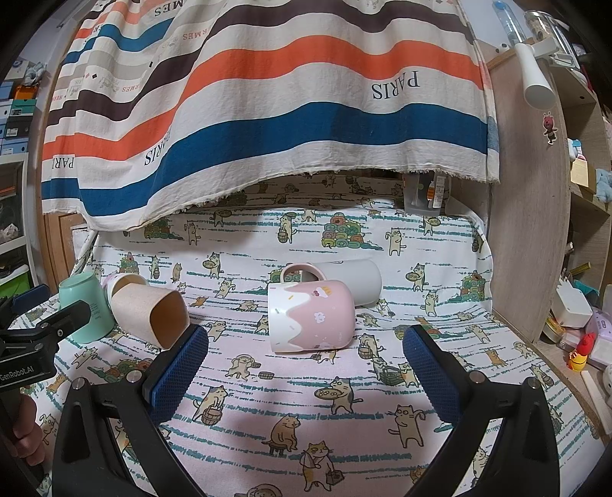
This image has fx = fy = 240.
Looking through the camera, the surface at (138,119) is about three hundred fifty millimetres away.
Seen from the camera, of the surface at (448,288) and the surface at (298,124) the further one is the surface at (448,288).
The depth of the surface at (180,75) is three hundred twenty-five millimetres.
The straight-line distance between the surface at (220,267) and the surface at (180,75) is four hundred twenty-eight millimetres.
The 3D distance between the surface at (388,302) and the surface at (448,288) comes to one hundred thirty-one millimetres.
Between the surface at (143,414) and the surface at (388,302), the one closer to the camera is the surface at (143,414).
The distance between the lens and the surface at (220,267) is four hundred forty-three millimetres.
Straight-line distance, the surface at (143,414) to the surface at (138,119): five hundred sixty-three millimetres.
